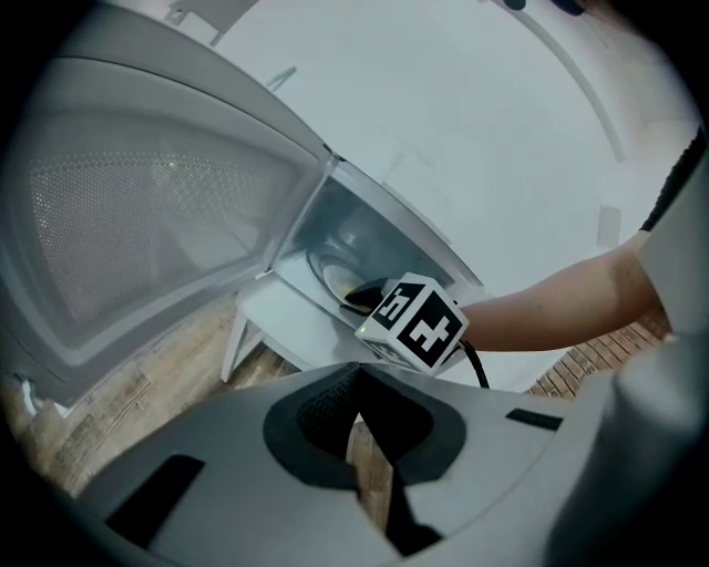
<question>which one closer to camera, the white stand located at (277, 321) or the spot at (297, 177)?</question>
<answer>the spot at (297, 177)</answer>
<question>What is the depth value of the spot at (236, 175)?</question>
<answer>roughly 11.0cm</answer>
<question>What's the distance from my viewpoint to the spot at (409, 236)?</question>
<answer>roughly 24.1cm</answer>
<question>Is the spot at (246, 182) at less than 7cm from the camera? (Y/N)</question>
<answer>N</answer>
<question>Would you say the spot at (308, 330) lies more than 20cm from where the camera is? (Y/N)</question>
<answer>Y</answer>
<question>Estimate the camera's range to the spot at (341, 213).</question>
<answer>roughly 46.3cm</answer>
